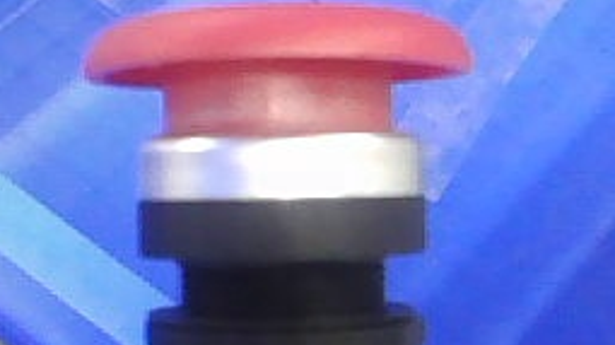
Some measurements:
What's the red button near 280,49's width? About 1.2 centimetres
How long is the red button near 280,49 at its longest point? About 3.7 centimetres
